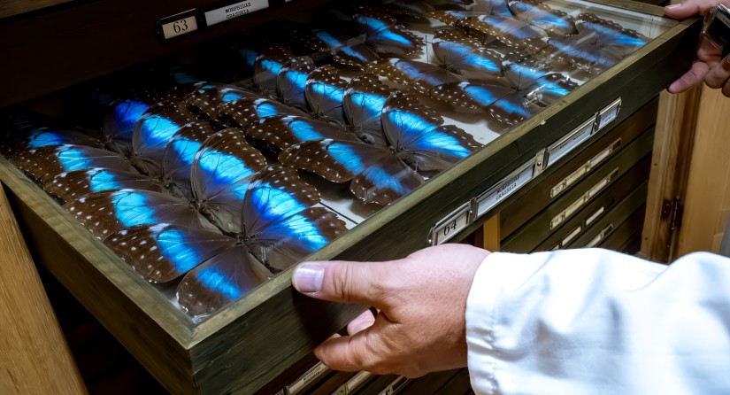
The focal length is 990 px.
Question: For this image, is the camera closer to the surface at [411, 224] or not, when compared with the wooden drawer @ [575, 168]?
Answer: yes

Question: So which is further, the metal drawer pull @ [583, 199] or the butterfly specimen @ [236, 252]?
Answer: the metal drawer pull

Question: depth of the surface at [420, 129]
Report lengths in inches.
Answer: around 34.8 inches

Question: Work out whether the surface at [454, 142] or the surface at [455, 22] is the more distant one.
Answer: the surface at [455, 22]

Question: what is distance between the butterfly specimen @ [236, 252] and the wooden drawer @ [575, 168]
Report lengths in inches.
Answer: around 22.0 inches

